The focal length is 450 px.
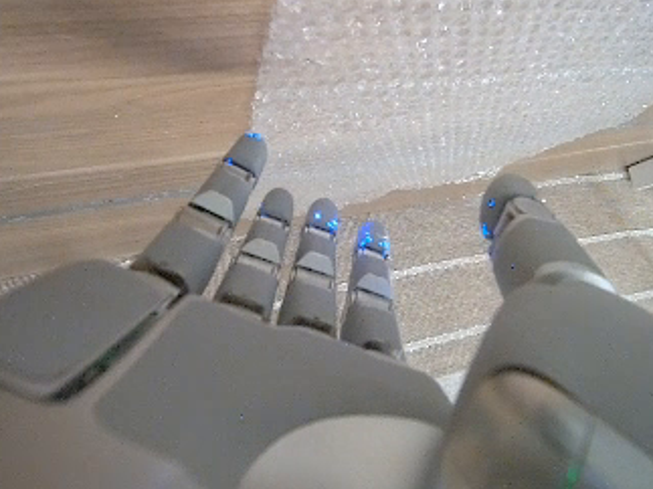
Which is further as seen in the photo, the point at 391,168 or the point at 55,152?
the point at 391,168

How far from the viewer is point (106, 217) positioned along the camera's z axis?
432 mm

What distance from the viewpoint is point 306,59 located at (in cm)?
22.9

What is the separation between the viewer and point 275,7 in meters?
0.185

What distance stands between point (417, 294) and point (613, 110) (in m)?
0.387

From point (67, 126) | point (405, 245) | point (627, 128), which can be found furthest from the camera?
point (405, 245)

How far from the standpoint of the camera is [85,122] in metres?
0.249

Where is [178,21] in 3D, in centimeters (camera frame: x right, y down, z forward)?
(-5.9, -8.4, 18.2)

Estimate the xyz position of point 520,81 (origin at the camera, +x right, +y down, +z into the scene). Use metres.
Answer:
(0.140, -0.108, 0.311)

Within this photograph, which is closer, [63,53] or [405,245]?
[63,53]

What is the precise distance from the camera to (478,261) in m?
0.759

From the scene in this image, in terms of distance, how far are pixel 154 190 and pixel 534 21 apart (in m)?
0.310

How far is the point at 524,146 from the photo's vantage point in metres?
0.493

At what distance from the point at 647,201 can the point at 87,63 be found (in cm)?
97.8

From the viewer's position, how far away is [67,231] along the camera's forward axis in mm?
453

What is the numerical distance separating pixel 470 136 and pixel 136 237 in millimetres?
389

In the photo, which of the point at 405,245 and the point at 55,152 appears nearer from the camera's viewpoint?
the point at 55,152

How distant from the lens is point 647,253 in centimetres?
83.1

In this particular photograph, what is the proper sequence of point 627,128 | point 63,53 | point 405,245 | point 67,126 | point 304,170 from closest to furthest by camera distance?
point 63,53 < point 67,126 < point 304,170 < point 627,128 < point 405,245

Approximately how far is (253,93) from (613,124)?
43.1cm

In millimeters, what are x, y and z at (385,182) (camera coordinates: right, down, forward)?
(72, -69, 535)

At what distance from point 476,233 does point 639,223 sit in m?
0.353

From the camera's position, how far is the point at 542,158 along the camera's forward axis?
23.53 inches
